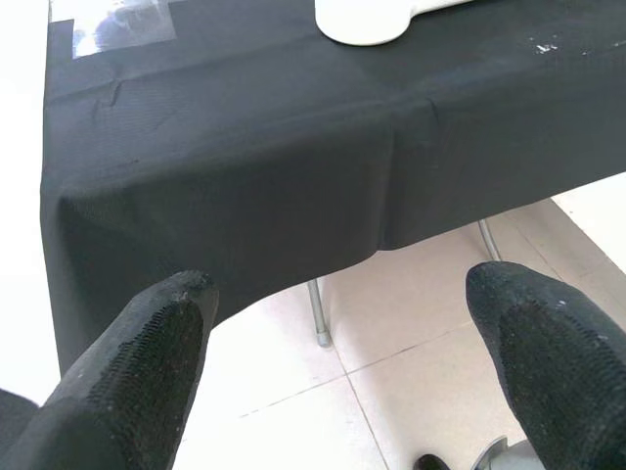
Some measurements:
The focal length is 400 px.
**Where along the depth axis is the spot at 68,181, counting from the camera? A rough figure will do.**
258 mm

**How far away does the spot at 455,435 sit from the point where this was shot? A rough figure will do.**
793 mm

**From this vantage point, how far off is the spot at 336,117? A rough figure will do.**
288 mm

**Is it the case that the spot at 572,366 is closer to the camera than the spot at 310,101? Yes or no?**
Yes

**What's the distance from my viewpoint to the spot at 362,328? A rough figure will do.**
923 mm

